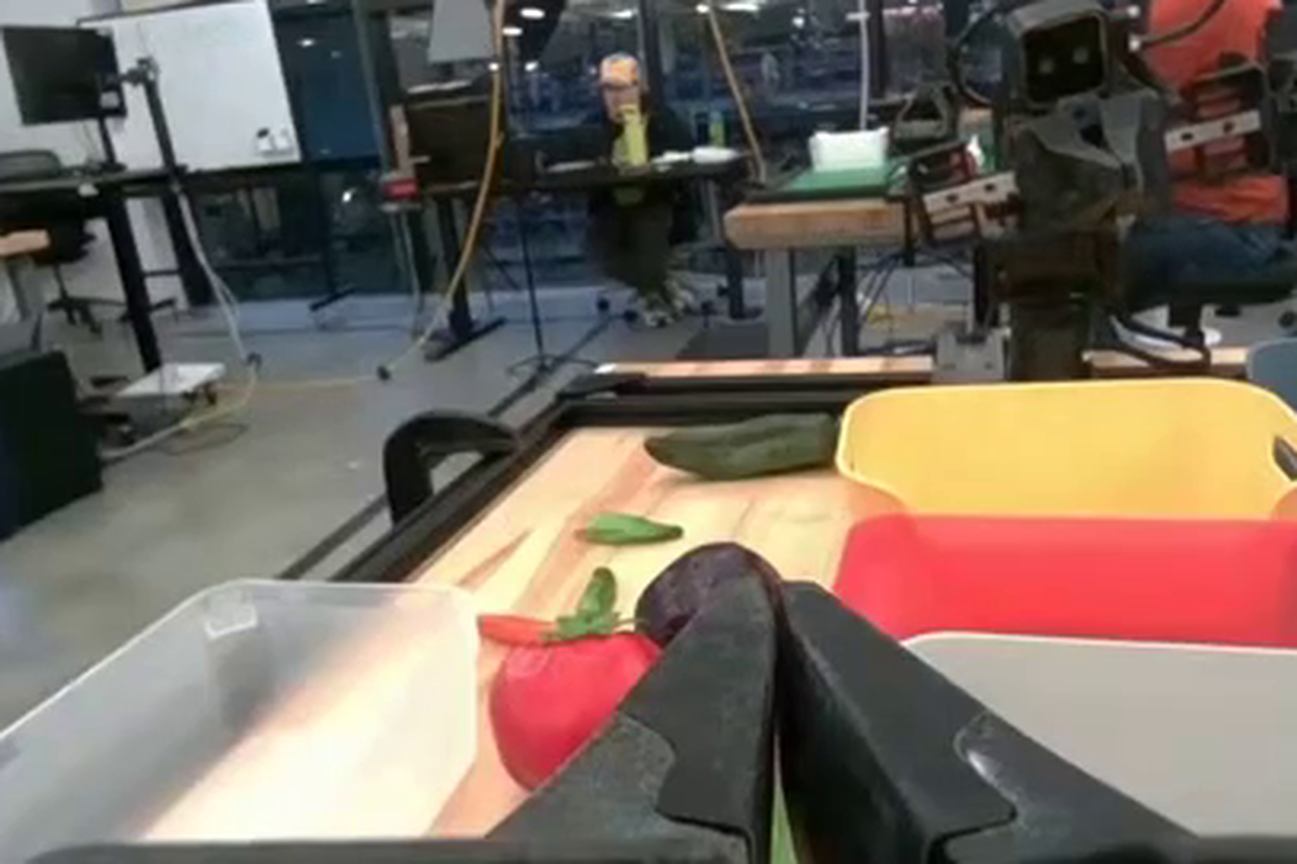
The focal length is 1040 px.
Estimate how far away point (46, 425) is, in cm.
338.5
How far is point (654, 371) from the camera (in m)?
0.94
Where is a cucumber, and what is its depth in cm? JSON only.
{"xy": [772, 444], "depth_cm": 70.3}
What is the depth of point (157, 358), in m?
4.53
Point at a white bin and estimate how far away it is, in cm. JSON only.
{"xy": [1269, 744], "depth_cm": 29.1}
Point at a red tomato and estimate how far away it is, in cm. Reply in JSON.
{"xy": [568, 680], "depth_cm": 35.5}
